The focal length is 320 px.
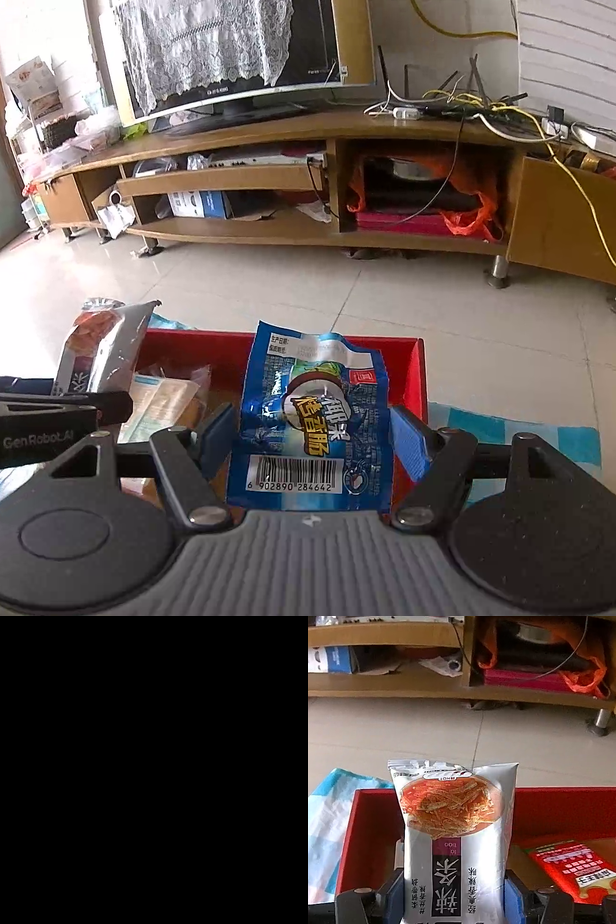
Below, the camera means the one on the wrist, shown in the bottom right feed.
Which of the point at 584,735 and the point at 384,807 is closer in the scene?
the point at 384,807

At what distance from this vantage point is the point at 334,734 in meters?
0.851

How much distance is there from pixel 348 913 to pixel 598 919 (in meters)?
0.078

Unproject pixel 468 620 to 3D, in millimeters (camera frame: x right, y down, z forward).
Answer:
(16, -351, 679)

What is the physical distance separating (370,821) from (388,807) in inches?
0.77

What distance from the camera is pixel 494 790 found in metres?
0.149

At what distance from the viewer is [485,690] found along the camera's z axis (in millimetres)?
802

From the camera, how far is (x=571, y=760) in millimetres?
798

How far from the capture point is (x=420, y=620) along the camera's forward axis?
675mm

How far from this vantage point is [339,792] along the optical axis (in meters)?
0.347

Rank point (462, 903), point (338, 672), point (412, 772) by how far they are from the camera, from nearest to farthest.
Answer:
point (462, 903)
point (412, 772)
point (338, 672)

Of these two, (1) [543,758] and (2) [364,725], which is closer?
(1) [543,758]

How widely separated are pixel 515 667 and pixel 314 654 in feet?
1.942

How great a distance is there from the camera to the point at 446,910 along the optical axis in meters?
0.126

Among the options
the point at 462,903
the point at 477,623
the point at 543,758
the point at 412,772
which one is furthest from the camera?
the point at 543,758

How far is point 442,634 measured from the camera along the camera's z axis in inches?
26.25

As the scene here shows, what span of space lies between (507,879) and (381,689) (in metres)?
0.770

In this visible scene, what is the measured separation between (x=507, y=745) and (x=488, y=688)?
0.158m

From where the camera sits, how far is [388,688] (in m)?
0.815

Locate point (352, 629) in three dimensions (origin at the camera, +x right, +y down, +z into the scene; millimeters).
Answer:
(-264, -352, 694)

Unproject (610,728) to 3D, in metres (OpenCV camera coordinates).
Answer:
(0.468, -0.140, 0.917)

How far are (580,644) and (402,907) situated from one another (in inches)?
30.97

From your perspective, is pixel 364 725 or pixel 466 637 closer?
pixel 466 637
